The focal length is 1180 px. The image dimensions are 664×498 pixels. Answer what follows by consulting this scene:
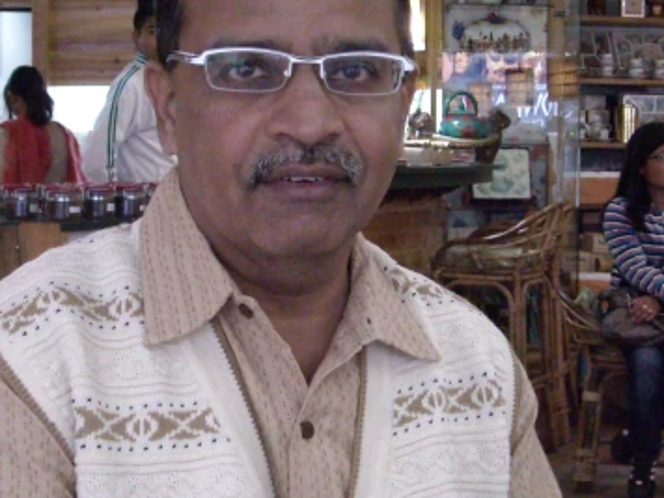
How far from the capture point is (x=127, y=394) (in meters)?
1.16

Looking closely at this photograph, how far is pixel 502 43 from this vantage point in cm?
809

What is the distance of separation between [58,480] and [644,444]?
14.2 feet

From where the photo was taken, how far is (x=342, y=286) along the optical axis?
1.39 metres

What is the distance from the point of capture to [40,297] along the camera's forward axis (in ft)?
3.90

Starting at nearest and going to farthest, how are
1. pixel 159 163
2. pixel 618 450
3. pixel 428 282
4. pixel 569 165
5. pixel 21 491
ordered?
pixel 21 491
pixel 428 282
pixel 159 163
pixel 618 450
pixel 569 165

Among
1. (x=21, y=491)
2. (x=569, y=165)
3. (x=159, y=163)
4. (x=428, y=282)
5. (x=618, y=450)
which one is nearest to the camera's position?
(x=21, y=491)

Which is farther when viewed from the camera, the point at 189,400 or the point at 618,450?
the point at 618,450

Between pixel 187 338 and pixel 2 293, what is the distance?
20 centimetres

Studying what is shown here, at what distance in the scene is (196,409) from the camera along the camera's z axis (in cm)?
118

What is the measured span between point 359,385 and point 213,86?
1.18 ft

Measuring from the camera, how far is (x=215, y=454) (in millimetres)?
1165

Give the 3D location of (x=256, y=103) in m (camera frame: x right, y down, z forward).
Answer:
(-0.08, -0.15, 1.23)

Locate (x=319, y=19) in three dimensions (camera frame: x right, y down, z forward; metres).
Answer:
(-0.01, -0.24, 1.23)

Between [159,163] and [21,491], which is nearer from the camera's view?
[21,491]

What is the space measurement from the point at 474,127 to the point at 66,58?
10.8 ft

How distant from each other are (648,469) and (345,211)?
13.6ft

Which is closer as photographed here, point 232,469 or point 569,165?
point 232,469

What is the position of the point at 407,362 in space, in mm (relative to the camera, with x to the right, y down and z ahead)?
(83, 126, 1330)

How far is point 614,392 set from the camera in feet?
21.1

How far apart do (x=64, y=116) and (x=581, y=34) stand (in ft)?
12.2

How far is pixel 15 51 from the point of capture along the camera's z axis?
8409 millimetres

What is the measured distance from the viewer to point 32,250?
12.6 feet
